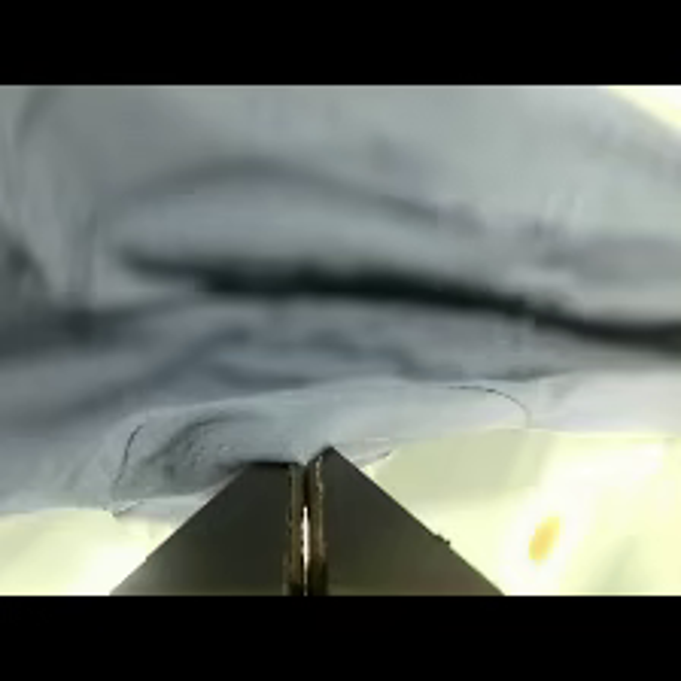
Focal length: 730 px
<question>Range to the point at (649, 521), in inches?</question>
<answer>24.1</answer>
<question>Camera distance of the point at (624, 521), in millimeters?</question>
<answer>587</answer>
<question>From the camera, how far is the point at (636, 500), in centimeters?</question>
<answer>58.8</answer>
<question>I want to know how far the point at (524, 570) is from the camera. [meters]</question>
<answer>0.514</answer>
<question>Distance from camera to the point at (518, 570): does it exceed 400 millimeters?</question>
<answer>yes</answer>
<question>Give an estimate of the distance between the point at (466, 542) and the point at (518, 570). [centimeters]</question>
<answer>7.6</answer>
